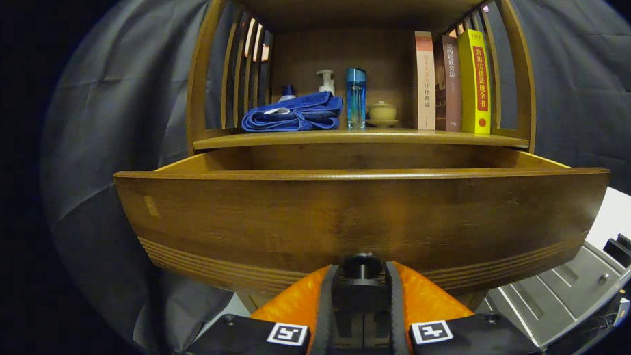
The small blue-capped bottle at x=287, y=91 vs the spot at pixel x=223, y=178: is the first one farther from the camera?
yes
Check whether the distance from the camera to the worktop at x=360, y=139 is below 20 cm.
no
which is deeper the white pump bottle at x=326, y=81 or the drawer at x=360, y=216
the white pump bottle
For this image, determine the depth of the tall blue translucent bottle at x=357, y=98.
55.2 cm
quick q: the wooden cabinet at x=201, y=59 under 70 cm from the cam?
yes
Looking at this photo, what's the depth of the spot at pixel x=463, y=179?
12.4 cm
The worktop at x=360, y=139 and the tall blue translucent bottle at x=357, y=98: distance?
33.1 cm
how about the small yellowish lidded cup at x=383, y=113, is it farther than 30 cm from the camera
yes
